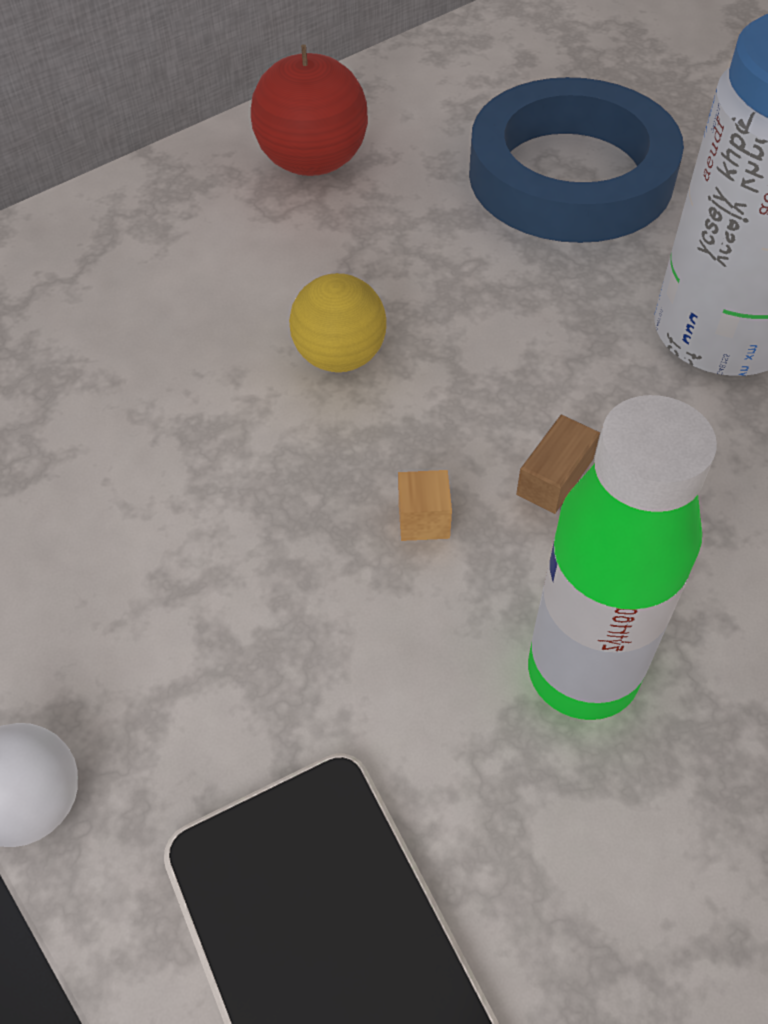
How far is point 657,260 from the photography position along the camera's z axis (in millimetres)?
509

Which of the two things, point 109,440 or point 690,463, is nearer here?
point 690,463

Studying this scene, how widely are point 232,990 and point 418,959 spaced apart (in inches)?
2.27

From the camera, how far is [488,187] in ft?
1.713

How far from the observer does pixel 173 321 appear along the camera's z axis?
1.604 feet

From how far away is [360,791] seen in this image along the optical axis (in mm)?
344

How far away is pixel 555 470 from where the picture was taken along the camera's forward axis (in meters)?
0.408

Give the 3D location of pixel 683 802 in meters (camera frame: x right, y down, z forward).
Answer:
(0.104, 0.100, 0.349)

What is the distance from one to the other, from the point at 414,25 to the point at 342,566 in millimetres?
841

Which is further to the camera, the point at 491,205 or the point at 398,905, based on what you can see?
the point at 491,205

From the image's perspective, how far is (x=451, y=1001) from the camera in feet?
1.004

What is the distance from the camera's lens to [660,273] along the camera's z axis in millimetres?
503

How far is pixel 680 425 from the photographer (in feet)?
0.887

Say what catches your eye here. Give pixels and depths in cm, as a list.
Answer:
- ball (337, 322): 43.4 cm

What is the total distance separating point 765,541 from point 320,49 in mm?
785

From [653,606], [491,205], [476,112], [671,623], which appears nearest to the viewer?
[653,606]

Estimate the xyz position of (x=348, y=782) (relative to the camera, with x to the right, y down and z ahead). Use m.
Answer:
(-0.012, 0.093, 0.346)

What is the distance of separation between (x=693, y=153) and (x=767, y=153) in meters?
0.206
